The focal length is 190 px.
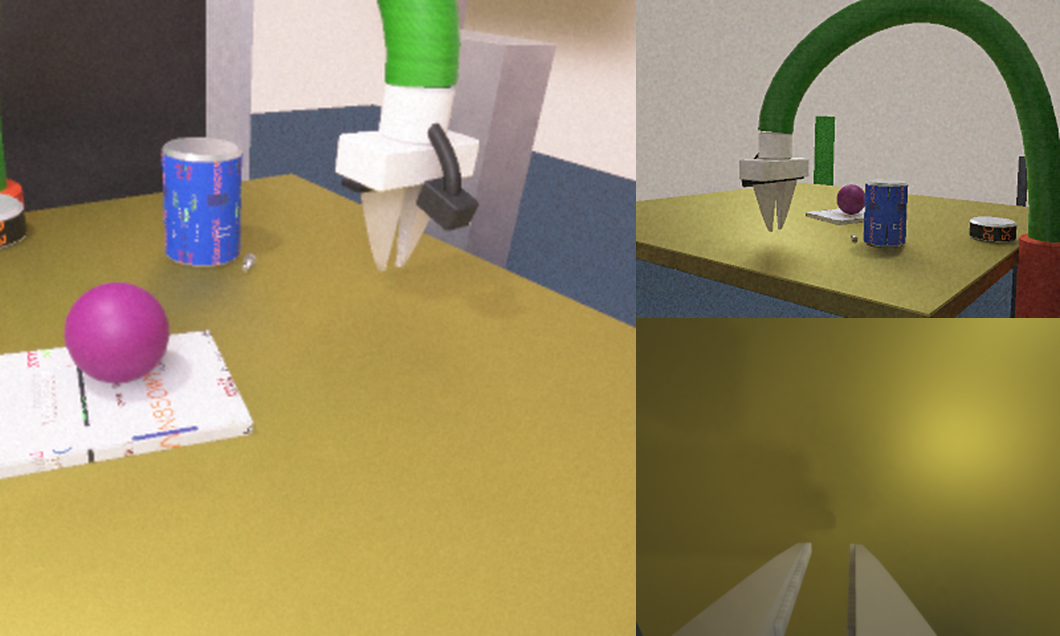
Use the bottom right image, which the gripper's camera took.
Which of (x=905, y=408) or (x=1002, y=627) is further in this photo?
(x=1002, y=627)

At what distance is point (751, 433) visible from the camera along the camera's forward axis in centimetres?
9.0

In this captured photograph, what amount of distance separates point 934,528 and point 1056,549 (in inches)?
2.83

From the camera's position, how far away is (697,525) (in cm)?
10.6

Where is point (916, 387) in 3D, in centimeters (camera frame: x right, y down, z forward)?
(3.1, -4.0, 8.2)

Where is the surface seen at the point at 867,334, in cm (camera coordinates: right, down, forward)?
(0.8, -5.9, 7.6)

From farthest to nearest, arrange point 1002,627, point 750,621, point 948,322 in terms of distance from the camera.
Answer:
point 1002,627 → point 948,322 → point 750,621

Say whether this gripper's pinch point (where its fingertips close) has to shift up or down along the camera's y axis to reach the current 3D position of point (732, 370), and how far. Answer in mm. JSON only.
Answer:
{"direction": "up", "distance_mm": 79}

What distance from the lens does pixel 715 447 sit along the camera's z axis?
3.63 inches

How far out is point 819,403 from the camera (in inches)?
3.34

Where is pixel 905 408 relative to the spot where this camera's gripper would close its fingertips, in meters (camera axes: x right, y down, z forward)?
(0.034, -0.064, 0.000)

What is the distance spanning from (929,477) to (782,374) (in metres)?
0.084

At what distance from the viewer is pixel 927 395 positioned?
8.3 cm

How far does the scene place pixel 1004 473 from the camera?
0.093 metres

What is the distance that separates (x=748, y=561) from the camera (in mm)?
113

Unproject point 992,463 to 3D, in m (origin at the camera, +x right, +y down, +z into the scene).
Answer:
(0.071, -0.007, 0.091)

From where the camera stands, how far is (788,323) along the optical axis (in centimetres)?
7.6

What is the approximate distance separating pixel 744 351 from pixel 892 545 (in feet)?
0.393

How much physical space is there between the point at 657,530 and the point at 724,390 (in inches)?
3.65

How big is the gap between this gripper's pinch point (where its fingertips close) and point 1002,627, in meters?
0.137

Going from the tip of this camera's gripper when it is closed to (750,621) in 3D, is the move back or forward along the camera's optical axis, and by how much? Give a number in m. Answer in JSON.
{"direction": "back", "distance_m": 0.039}

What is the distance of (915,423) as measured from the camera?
0.284ft

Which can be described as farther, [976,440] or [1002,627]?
[1002,627]

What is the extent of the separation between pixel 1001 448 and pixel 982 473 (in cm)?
1.4

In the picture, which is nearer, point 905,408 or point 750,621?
point 750,621

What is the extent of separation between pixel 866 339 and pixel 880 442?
0.143 ft

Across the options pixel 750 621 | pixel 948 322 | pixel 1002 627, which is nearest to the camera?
pixel 750 621
